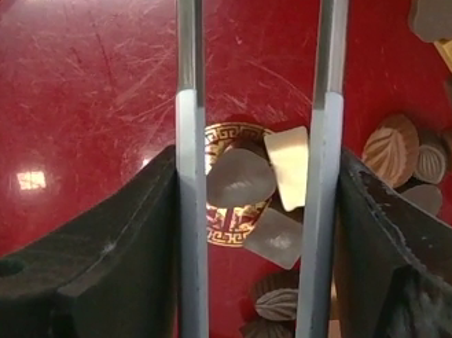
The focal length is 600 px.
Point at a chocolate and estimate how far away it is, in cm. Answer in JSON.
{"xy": [390, 146], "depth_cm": 26.8}
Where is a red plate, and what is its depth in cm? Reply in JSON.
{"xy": [39, 120], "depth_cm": 28.4}
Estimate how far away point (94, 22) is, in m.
0.268
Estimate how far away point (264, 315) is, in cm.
30.8
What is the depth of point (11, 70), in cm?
27.5
